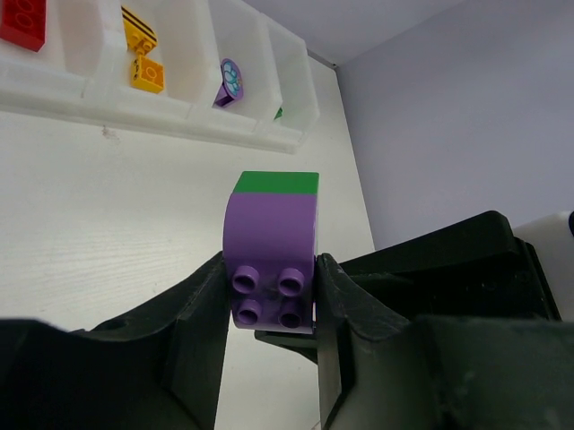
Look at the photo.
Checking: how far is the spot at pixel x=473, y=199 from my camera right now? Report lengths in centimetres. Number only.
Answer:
75.5
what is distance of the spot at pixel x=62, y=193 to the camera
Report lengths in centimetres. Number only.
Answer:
32.6
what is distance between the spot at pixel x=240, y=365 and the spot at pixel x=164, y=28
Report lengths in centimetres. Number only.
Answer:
44.4
